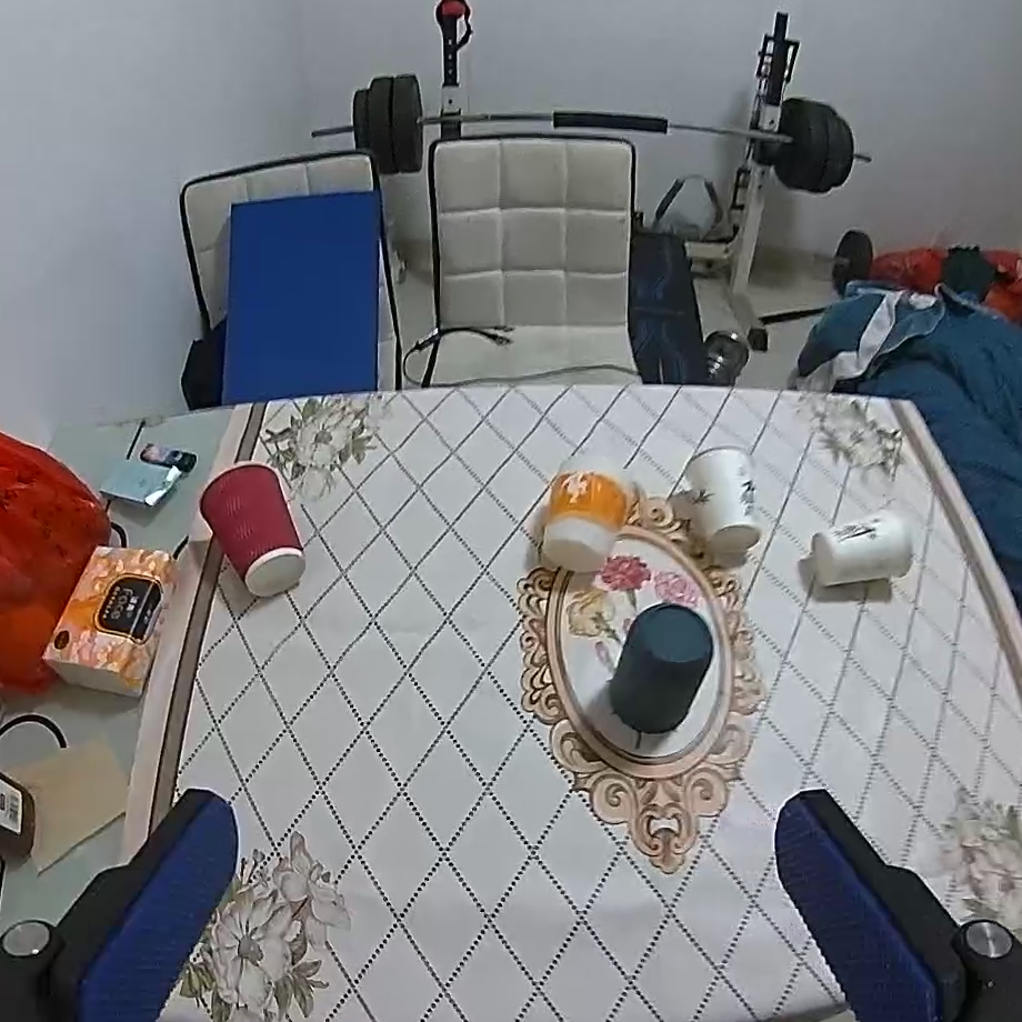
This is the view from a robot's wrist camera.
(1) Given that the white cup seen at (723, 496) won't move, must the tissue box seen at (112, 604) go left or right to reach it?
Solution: right
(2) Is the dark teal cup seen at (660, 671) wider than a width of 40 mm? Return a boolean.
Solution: true
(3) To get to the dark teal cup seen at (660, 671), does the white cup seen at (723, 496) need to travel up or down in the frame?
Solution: down
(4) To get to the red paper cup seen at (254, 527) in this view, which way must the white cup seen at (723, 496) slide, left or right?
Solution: left
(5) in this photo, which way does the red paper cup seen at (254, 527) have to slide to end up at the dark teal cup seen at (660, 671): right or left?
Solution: right
